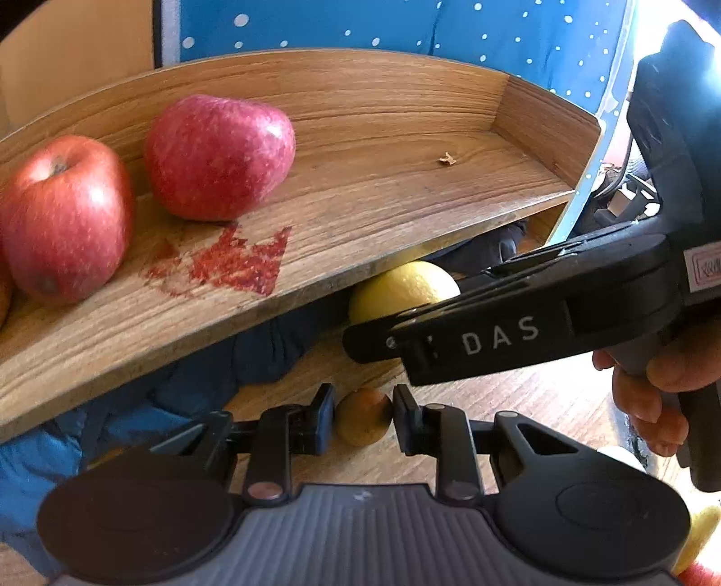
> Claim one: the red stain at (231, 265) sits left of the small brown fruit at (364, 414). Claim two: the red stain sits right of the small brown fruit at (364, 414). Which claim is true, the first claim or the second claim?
the first claim
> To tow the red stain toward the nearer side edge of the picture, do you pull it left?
yes
